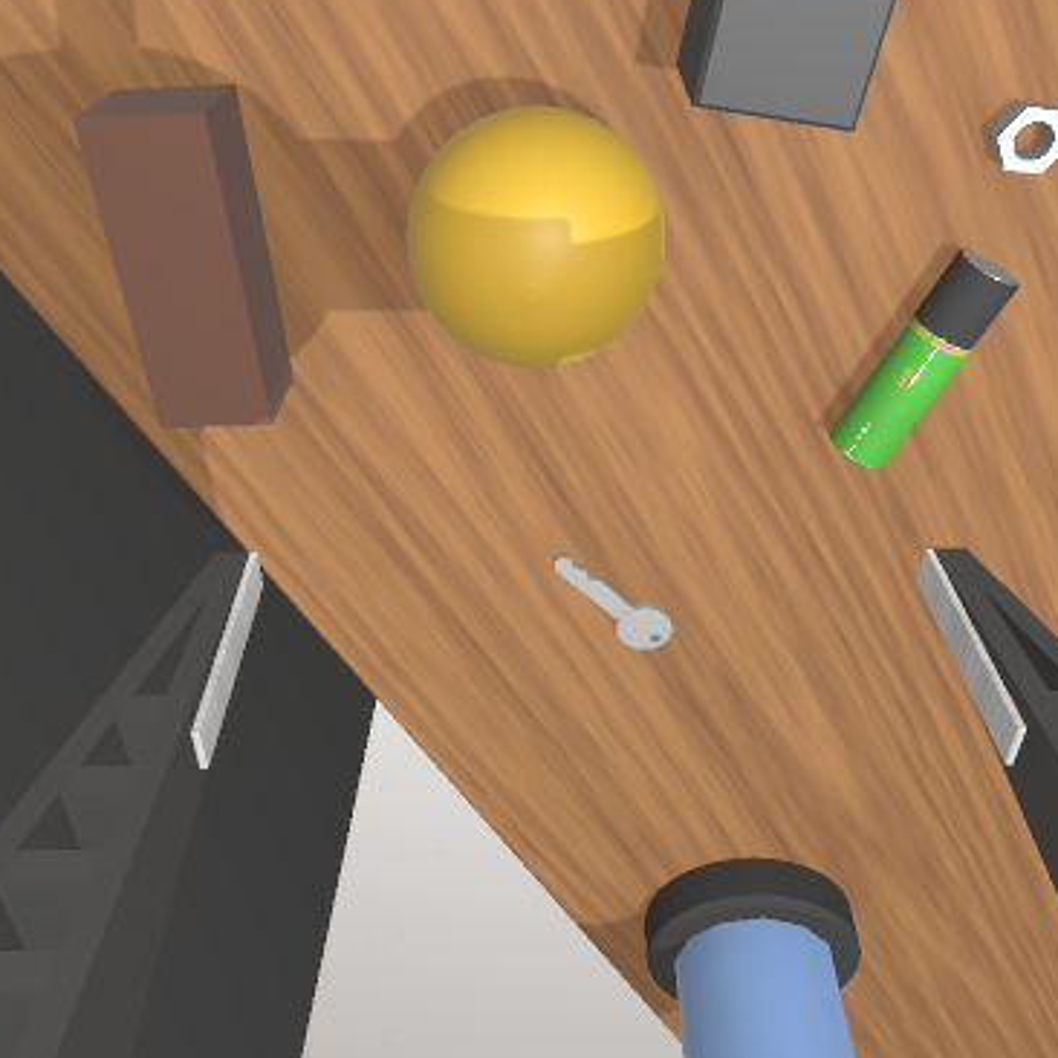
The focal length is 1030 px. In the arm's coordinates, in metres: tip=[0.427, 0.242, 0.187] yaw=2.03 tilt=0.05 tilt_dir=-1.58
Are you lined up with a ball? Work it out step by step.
Ball: at (536, 235)
Spot straight below the gripper: (582, 269)
Error right in the image ≈ -0.010 m
Error up in the image ≈ 0.007 m
Image right, in the arm's axes = (cos(yaw), sin(yaw)) = (cos(2.03), sin(2.03)) = (-0.443, 0.896)
Image up, in the arm's axes = (-sin(yaw), cos(yaw)) = (-0.896, -0.443)
Move = error right × image right + error up × image up = -0.010 × (-0.443, 0.896) + 0.007 × (-0.896, -0.443) = (-0.002, -0.012) m
Goal = tip + move = (0.427, 0.242) + (-0.002, -0.012) = (0.425, 0.230) m
Distance to move = √((-0.002)² + (-0.012)²) = 0.012 m
Lined up (within 0.02 m)? 0.012 < 0.02, so yes
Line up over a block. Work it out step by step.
Block: at (784, 30)
Spot straight below the gripper: (582, 269)
Error right in the image ≈ 0.042 m
Error up in the image ≈ 0.046 m
Image right, in the arm's axes = (cos(yaw), sin(yaw)) = (cos(2.03), sin(2.03)) = (-0.443, 0.896)
Image up, in the arm's axes = (-sin(yaw), cos(yaw)) = (-0.896, -0.443)
Move = error right × image right + error up × image up = 0.042 × (-0.443, 0.896) + 0.046 × (-0.896, -0.443) = (-0.060, 0.017) m
Goal = tip + move = (0.427, 0.242) + (-0.060, 0.017) = (0.367, 0.259) m
Distance to move = √((-0.060)² + 0.017²) = 0.062 m
Lined up before the move (within 0.02 m)? 0.062 ≥ 0.02, so no
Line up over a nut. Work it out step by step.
Nut: at (1042, 148)
Spot straight below the gripper: (582, 269)
Error right in the image ≈ 0.119 m
Error up in the image ≈ 0.010 m
Image right, in the arm's axes = (cos(yaw), sin(yaw)) = (cos(2.03), sin(2.03)) = (-0.443, 0.896)
Image up, in the arm's axes = (-sin(yaw), cos(yaw)) = (-0.896, -0.443)
Move = error right × image right + error up × image up = 0.119 × (-0.443, 0.896) + 0.010 × (-0.896, -0.443) = (-0.062, 0.102) m
Goal = tip + move = (0.427, 0.242) + (-0.062, 0.102) = (0.365, 0.344) m
Distance to move = √((-0.062)² + 0.102²) = 0.119 m
Lined up before the move (within 0.02 m)? 0.119 ≥ 0.02, so no
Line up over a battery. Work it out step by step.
Battery: at (923, 359)
Spot straight below the gripper: (582, 269)
Error right in the image ≈ 0.096 m
Error up in the image ≈ -0.045 m
Image right, in the arm's axes = (cos(yaw), sin(yaw)) = (cos(2.03), sin(2.03)) = (-0.443, 0.896)
Image up, in the arm's axes = (-sin(yaw), cos(yaw)) = (-0.896, -0.443)
Move = error right × image right + error up × image up = 0.096 × (-0.443, 0.896) + (-0.045) × (-0.896, -0.443) = (-0.002, 0.106) m
Goal = tip + move = (0.427, 0.242) + (-0.002, 0.106) = (0.425, 0.348) m
Distance to move = √((-0.002)² + 0.106²) = 0.106 m
Lined up before the move (within 0.02 m)? 0.106 ≥ 0.02, so no
